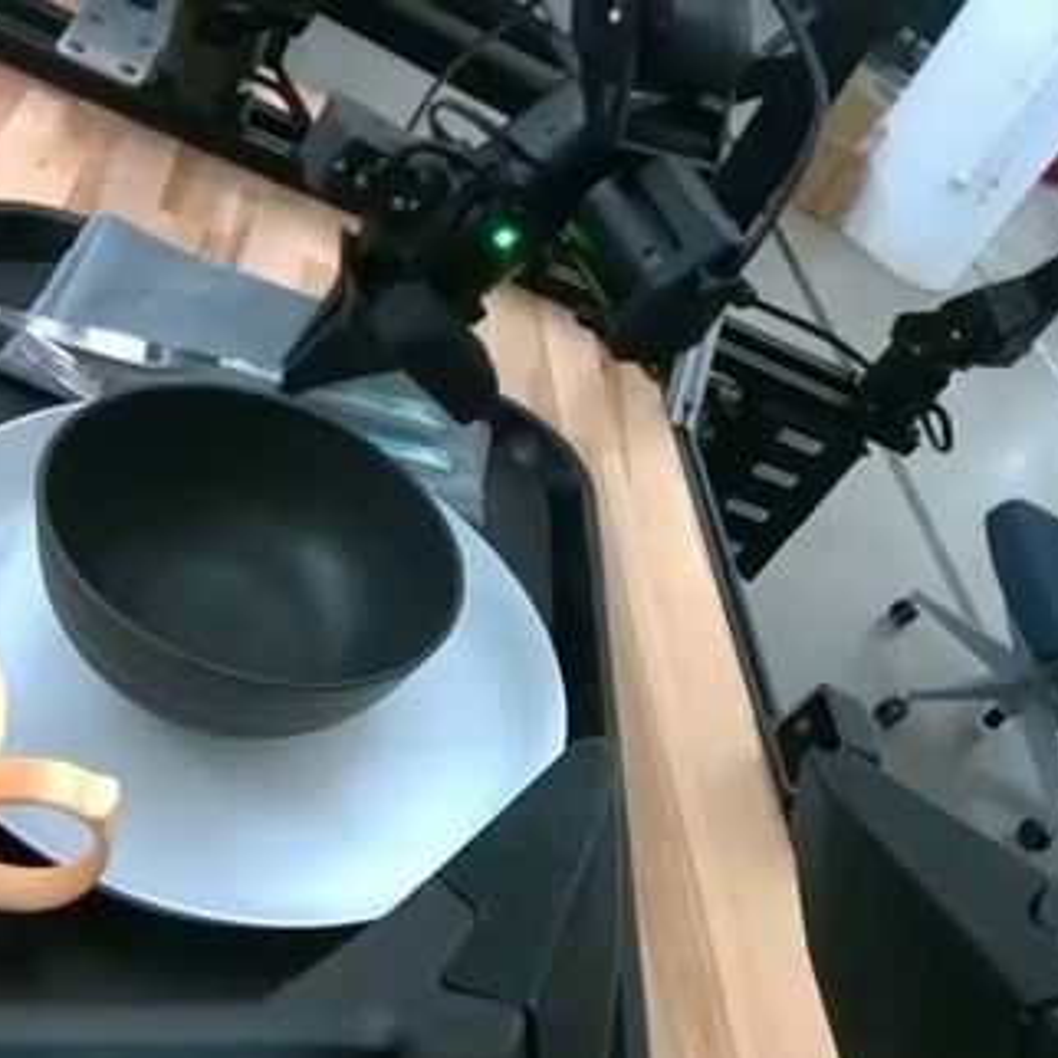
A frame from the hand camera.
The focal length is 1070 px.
To centre the handle seen at (x=24, y=783) in a zoomed-in view, which direction should the view window pan, left or right?
left

Would cropping away the left half of this picture keep the part of the grey cloth napkin seen at (x=133, y=284) in view?
no

